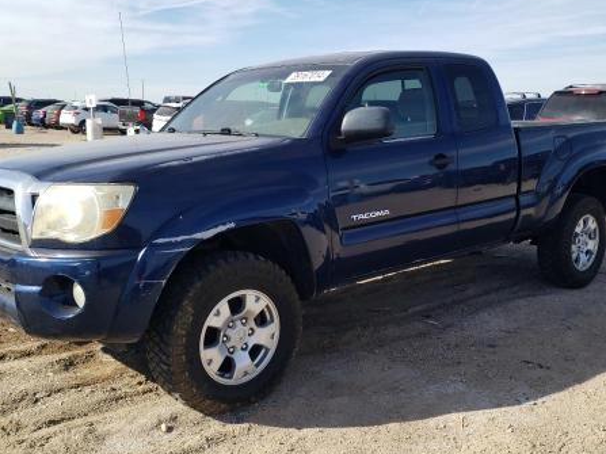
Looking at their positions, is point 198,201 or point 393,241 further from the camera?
point 393,241

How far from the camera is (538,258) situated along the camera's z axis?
18.3 feet

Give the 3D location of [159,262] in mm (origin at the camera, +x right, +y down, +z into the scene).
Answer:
(-661, 163, 3026)

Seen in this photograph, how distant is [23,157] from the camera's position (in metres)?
3.66

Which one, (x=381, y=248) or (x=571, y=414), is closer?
(x=571, y=414)

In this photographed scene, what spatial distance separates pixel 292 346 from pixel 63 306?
3.93ft

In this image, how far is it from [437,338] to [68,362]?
237 cm

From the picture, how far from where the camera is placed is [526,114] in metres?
15.7

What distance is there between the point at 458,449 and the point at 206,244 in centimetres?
158

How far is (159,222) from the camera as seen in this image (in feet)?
9.94

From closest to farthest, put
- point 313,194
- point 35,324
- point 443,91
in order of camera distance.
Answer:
point 35,324 → point 313,194 → point 443,91

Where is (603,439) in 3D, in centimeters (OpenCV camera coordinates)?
(146, 103, 309)

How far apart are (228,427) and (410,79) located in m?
2.51

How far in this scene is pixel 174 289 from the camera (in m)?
3.16

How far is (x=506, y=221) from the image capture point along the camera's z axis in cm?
484

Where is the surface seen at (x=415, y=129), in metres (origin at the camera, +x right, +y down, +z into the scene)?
(0.73, -0.63, 4.24)

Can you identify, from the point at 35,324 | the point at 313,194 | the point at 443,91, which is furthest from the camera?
the point at 443,91

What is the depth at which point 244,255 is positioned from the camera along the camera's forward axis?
131 inches

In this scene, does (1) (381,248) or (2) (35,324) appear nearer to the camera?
(2) (35,324)

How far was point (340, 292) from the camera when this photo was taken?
214 inches

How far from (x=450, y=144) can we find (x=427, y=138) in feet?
0.68

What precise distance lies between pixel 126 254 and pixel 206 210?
1.41 ft

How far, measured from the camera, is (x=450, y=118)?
4423 mm
